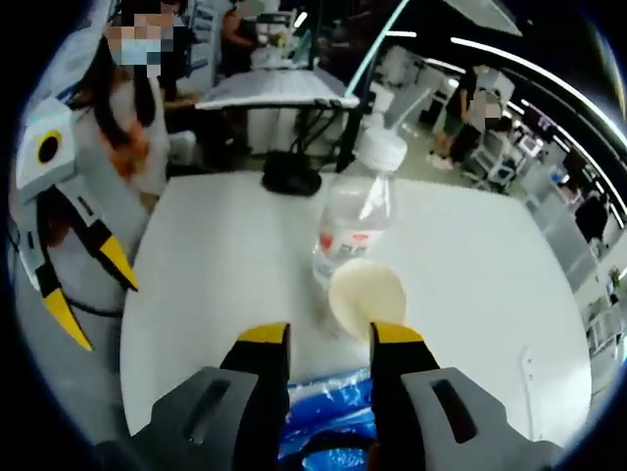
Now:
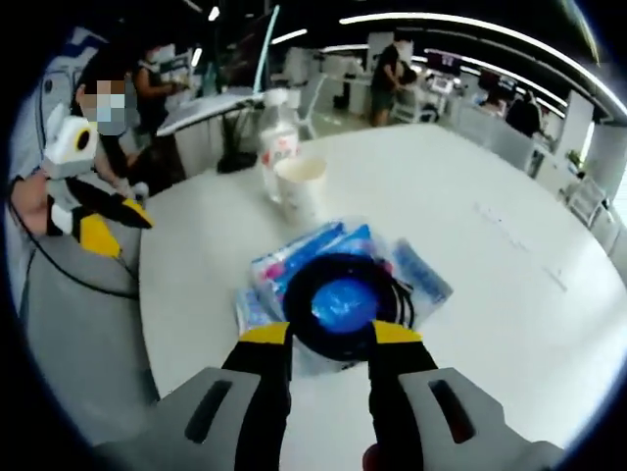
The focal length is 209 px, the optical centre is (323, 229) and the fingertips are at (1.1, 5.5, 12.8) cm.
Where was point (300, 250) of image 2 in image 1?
[316, 399]
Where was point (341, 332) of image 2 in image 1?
out of view
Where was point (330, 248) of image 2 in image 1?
[344, 422]
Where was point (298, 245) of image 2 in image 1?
[316, 389]
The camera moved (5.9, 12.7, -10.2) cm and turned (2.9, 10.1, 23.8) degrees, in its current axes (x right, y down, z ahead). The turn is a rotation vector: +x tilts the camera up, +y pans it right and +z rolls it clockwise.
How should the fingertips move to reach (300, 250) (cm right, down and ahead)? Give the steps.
Match in image 1: (316, 399)
Lens distortion: too large to triangulate
Depth ≈ 23.8 cm
Right of the camera = (x - centre x) · depth / focal length = (300 - 323) · 23.8 / 209 = -2.6 cm
Down from the camera = (y - centre y) · depth / focal length = (250 - 229) · 23.8 / 209 = 2.4 cm
Offset = (right, down, depth) - fingertips = (-2.6, 2.4, 23.8) - (1.1, 5.5, 12.8) = (-3.7, -3.1, 11.0) cm
Between the fingers? no
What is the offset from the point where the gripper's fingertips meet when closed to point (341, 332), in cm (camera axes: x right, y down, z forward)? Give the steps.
Match in image 1: out of view, so can't triangulate
Depth ≈ 17.1 cm
Right of the camera ≈ 1.6 cm
Down from the camera ≈ 9.2 cm
Offset = (right, down, depth) - fingertips = (1.6, 9.2, 17.1) - (1.1, 5.5, 12.8) = (0.5, 3.7, 4.3) cm
Between the fingers? no
